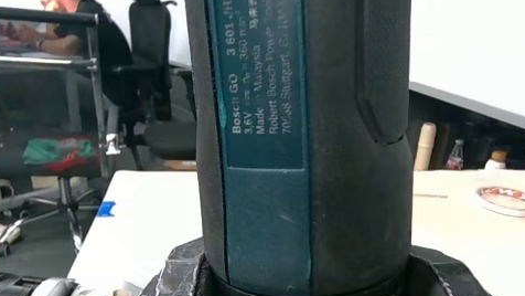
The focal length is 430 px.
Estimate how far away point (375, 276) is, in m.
0.07
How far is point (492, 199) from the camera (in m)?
0.65
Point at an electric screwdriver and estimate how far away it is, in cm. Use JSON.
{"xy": [300, 22], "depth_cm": 5.9}
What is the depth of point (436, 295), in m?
0.07
